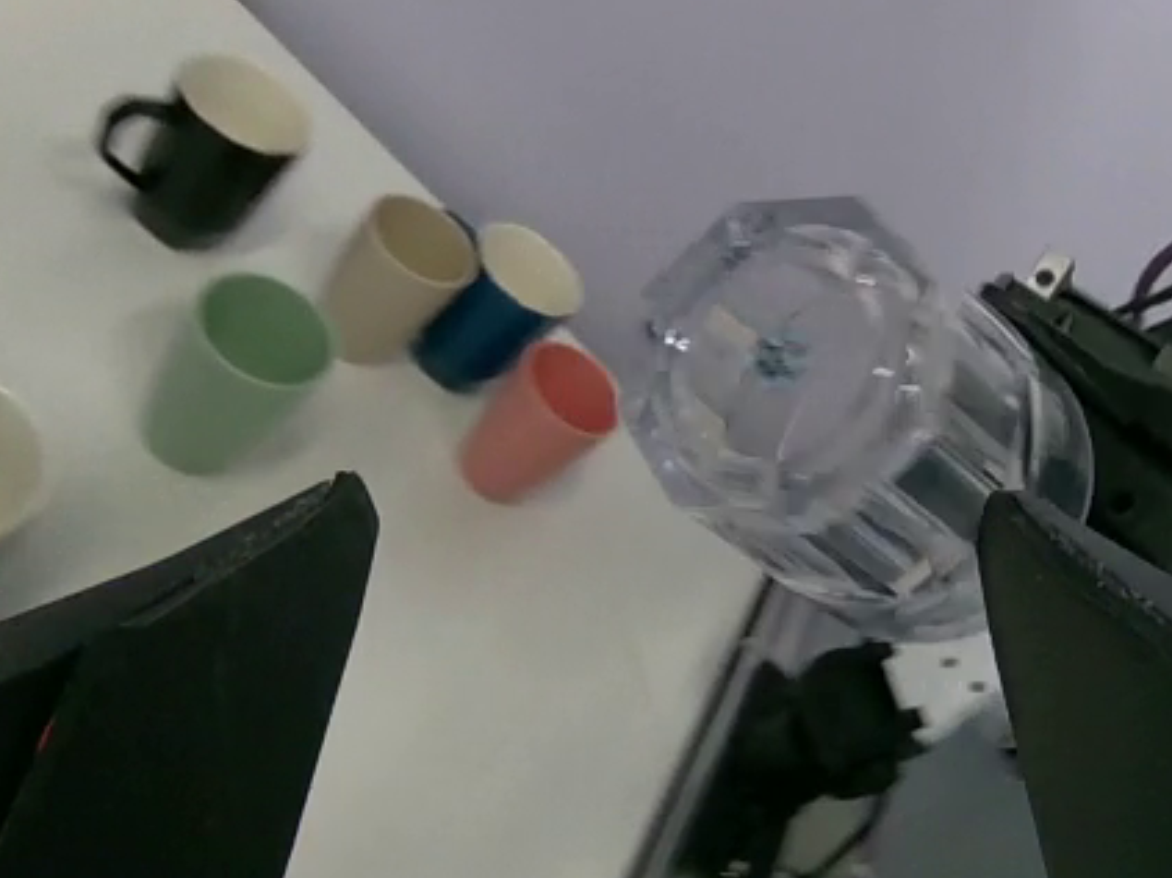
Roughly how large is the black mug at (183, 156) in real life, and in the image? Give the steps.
True size ≈ 11.6 cm
Endpoints: (134, 206), (265, 75)
Size in the image = √((265 − 134)² + (206 − 75)²) = 185 px
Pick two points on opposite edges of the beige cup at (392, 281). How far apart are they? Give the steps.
True size ≈ 7.0 cm
Endpoints: (350, 241), (430, 318)
Size in the image = √((430 − 350)² + (318 − 241)²) = 111 px
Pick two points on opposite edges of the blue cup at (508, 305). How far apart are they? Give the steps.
True size ≈ 12.7 cm
Endpoints: (458, 392), (545, 241)
Size in the image = √((545 − 458)² + (392 − 241)²) = 174 px
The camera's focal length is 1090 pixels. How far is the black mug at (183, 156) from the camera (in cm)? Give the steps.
Distance = focal length × true size ÷ size in the image = 1090 × 11.6 ÷ 185 = 68.3 cm
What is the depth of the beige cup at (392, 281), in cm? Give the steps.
Distance = focal length × true size ÷ size in the image = 1090 × 7.0 ÷ 111 = 68.7 cm
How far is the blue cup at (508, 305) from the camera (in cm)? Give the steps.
Distance = focal length × true size ÷ size in the image = 1090 × 12.7 ÷ 174 = 79.6 cm
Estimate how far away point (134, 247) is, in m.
0.675
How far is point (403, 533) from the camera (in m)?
0.688
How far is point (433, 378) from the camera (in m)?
0.787
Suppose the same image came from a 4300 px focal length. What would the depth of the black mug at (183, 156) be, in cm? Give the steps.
Distance = focal length × true size ÷ size in the image = 4300 × 11.6 ÷ 185 = 269.6 cm
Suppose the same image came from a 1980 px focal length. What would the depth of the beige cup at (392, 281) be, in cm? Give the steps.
Distance = focal length × true size ÷ size in the image = 1980 × 7.0 ÷ 111 = 124.9 cm
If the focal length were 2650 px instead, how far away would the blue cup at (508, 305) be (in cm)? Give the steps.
Distance = focal length × true size ÷ size in the image = 2650 × 12.7 ÷ 174 = 193.4 cm
